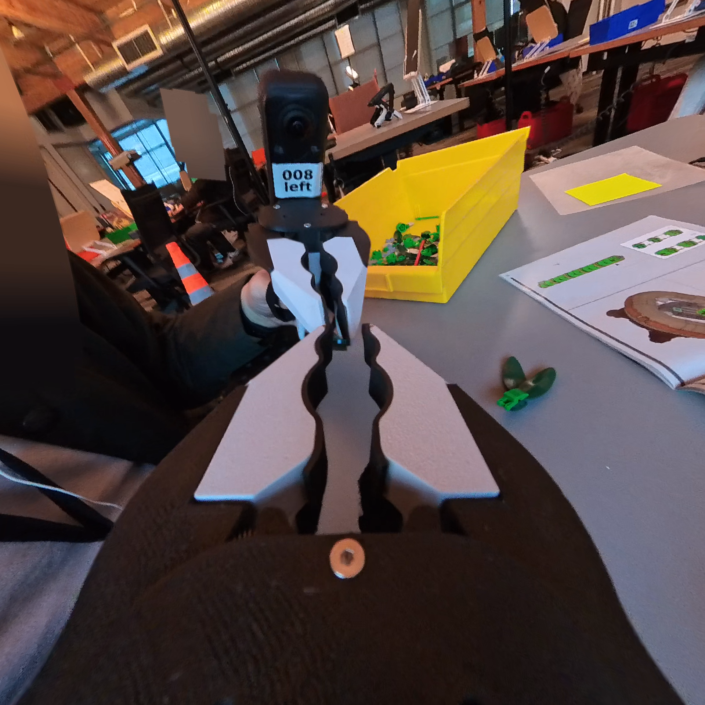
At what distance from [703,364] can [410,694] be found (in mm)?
264

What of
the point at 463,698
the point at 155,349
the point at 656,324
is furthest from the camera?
the point at 155,349

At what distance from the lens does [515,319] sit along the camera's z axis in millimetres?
281

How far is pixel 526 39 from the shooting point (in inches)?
139.46

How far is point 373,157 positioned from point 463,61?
4769mm

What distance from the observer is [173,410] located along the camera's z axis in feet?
1.10

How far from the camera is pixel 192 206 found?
2.89 m

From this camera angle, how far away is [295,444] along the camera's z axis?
75 mm

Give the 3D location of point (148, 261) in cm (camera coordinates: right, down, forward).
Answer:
(-164.9, -73.4, 238.8)

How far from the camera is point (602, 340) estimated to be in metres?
0.23

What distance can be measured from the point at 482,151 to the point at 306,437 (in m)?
0.53

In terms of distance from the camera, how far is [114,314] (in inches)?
12.62

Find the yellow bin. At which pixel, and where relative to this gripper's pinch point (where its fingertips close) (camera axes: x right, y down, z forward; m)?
[477,213], offset (0.141, -0.142, 0.177)

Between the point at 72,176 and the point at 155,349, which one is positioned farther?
the point at 72,176

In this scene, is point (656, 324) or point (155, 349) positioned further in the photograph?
point (155, 349)

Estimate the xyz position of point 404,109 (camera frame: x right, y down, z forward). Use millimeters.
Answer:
(334, -1570, 1914)

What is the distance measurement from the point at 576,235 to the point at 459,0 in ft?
24.70

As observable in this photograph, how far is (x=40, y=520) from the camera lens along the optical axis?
17.8 centimetres
